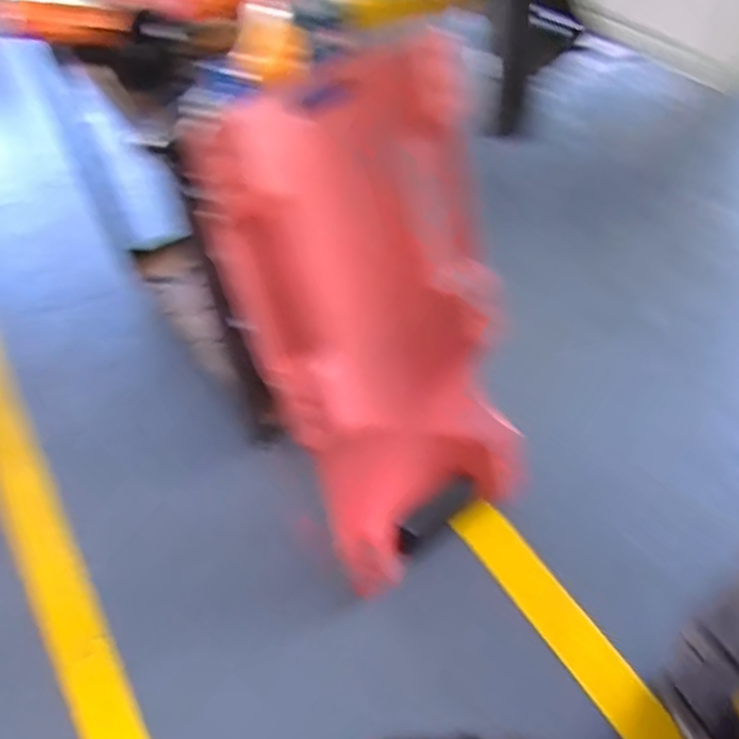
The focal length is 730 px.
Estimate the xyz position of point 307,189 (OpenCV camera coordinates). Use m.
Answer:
(-0.092, -0.267, 1.085)

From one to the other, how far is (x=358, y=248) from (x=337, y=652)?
2.882 feet

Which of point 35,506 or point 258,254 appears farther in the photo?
point 35,506

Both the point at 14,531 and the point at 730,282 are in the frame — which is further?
the point at 730,282

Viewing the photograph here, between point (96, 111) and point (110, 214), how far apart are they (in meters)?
0.29

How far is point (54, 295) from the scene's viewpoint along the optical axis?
80.07 inches

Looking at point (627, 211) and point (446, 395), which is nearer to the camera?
point (446, 395)

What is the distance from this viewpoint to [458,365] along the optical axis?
1.33 m

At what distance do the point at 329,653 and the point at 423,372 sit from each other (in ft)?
2.20

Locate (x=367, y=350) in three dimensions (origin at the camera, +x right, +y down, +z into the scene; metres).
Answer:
(-0.004, -0.033, 1.242)

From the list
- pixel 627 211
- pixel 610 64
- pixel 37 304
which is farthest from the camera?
pixel 627 211

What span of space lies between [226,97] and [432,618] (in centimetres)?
110.1

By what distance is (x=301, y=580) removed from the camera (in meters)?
1.61

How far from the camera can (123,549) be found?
1.71 metres

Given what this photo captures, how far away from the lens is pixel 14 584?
5.452ft

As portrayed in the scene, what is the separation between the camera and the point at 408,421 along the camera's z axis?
1316mm

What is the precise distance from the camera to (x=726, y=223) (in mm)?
2433

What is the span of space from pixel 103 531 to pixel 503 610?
37.16 inches

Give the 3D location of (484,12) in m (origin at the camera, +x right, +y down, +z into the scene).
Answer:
(0.342, -1.067, 2.180)

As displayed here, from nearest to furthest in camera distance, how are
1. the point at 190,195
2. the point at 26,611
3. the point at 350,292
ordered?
the point at 190,195 → the point at 350,292 → the point at 26,611

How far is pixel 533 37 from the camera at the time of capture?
2157 millimetres

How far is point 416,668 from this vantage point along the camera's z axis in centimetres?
152.5

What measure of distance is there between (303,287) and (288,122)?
25.2 cm
